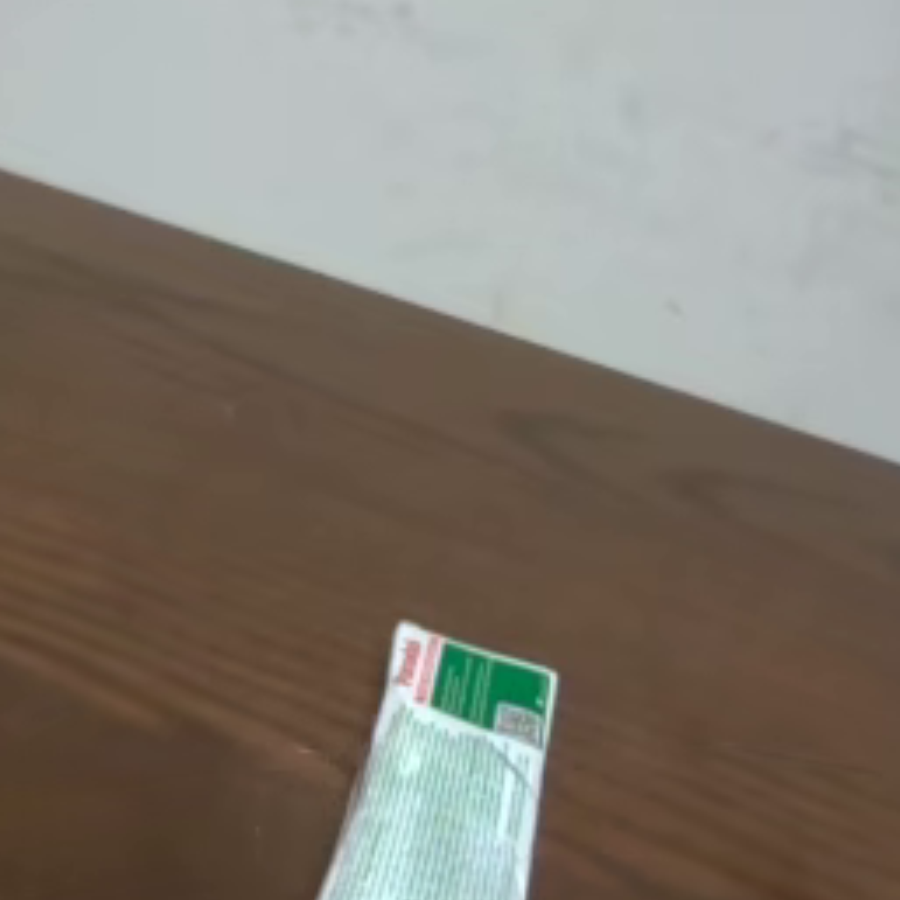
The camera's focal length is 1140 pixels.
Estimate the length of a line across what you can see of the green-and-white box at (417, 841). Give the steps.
Physical size ≈ 4.6 cm
Edges: (348, 819), (528, 877)
Size in the image = √((528 - 348)² + (877 - 819)²) = 189 px
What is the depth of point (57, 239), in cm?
58.2
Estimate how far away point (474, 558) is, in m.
0.44
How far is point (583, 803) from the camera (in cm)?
34.6
